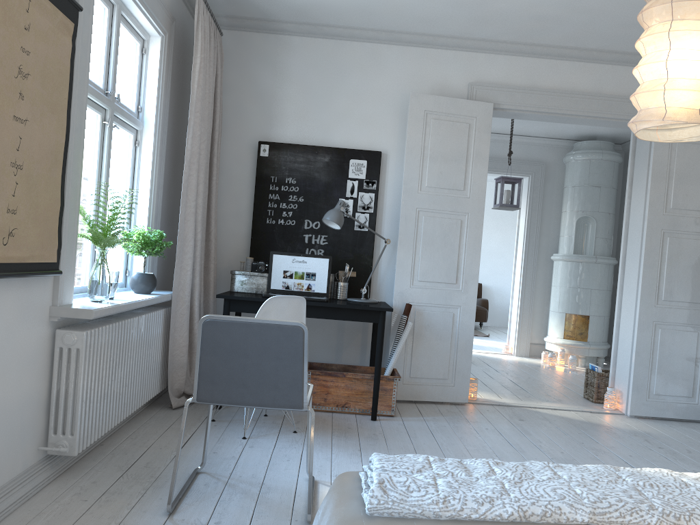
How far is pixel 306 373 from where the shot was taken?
7.83 feet

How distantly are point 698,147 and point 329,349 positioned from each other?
327cm

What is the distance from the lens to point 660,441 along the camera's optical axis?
4108 mm

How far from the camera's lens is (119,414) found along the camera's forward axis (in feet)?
10.3

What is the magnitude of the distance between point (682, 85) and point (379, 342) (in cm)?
245

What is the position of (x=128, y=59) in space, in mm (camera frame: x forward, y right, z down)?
(3592, -1315, -1271)

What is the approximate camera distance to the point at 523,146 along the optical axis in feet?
25.6

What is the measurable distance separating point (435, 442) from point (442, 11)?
9.46 ft

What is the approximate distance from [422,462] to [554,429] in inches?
123

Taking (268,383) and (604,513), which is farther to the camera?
(268,383)

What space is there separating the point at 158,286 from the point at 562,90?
338 cm

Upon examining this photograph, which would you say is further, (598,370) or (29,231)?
(598,370)

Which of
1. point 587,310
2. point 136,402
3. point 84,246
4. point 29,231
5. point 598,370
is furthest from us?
point 587,310

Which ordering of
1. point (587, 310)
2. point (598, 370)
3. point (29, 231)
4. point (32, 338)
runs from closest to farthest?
1. point (29, 231)
2. point (32, 338)
3. point (598, 370)
4. point (587, 310)

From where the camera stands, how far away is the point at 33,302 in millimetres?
2433

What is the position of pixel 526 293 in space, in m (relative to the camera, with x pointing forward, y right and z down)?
(7.78, 2.26, 0.26)

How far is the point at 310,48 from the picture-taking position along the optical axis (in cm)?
469

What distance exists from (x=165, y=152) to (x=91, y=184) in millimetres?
869

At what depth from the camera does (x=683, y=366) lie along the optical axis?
4739mm

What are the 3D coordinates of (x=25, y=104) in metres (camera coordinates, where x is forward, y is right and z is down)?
(2.17, -1.16, -0.61)

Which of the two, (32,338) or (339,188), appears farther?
(339,188)

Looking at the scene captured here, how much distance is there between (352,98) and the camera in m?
4.71

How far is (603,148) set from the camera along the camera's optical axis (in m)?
7.29
